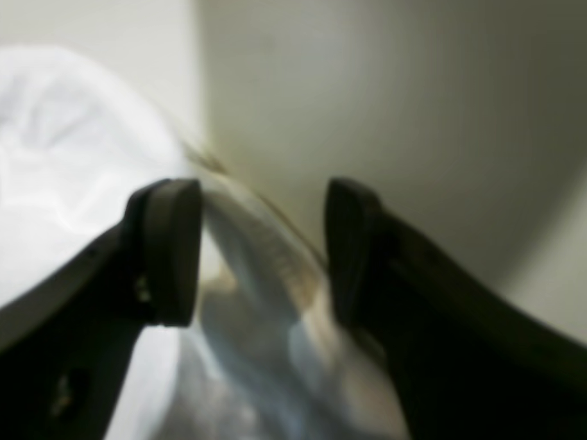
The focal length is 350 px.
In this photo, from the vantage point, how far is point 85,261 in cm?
7.3

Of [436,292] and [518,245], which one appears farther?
[518,245]

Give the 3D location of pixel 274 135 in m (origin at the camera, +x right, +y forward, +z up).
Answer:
(-0.008, 0.134, 0.032)

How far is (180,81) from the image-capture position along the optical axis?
148 mm

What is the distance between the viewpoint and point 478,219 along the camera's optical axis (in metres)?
0.110

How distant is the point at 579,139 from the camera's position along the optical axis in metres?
0.099

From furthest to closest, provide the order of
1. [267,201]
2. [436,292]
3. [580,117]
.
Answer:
[267,201] > [580,117] > [436,292]

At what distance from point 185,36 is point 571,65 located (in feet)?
0.430

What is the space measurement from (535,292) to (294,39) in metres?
0.111

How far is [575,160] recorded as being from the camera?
10.0 cm

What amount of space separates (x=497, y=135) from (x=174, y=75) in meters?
0.124

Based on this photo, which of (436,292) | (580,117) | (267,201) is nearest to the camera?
(436,292)

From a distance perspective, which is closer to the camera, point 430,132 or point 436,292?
point 436,292

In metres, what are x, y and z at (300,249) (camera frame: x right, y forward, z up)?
(0.002, 0.117, -0.010)

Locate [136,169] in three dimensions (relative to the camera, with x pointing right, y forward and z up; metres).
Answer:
(-0.059, 0.128, 0.019)

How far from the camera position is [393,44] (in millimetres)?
114

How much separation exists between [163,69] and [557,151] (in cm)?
14.5

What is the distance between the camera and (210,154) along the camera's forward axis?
0.144 metres

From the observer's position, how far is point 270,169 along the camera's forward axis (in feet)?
0.446

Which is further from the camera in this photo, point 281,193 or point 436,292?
point 281,193

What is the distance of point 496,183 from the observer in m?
0.107

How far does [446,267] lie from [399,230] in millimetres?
14

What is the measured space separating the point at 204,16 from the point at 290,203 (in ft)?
0.273
